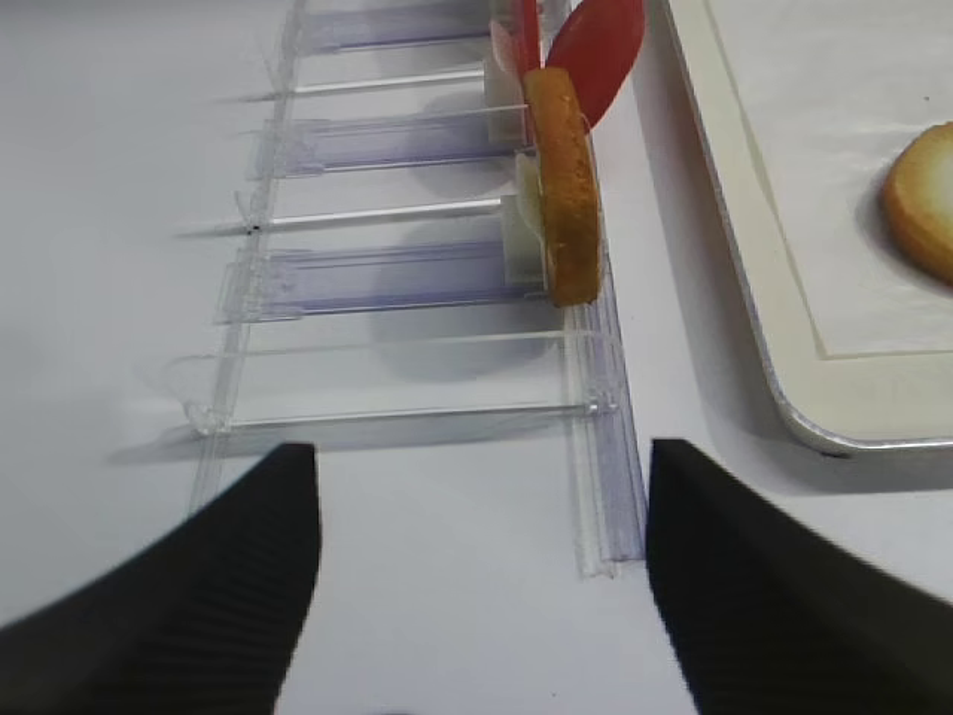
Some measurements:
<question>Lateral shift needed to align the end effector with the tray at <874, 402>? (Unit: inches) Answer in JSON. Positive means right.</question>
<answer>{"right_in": 6.8}</answer>
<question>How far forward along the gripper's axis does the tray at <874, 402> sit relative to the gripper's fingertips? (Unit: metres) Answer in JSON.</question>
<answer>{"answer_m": 0.179}</answer>
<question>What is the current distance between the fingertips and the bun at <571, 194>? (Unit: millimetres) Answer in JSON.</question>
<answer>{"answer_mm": 167}</answer>
